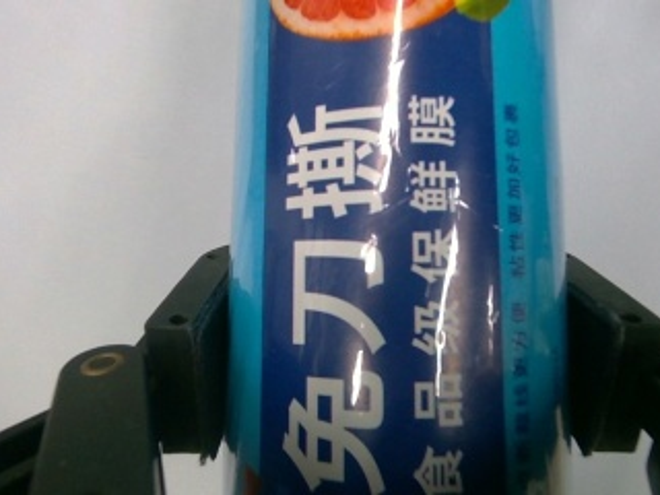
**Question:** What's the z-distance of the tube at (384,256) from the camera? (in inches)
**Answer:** About 2.3 in.

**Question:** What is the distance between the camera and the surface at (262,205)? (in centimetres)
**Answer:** About 6.6 cm.

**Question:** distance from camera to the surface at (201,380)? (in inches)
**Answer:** About 2.7 in.

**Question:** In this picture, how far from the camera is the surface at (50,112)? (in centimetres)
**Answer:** About 18.7 cm.

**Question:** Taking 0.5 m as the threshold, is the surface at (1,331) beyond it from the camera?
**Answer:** Nope.

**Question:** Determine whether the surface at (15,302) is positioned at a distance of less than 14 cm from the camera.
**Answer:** Nope.

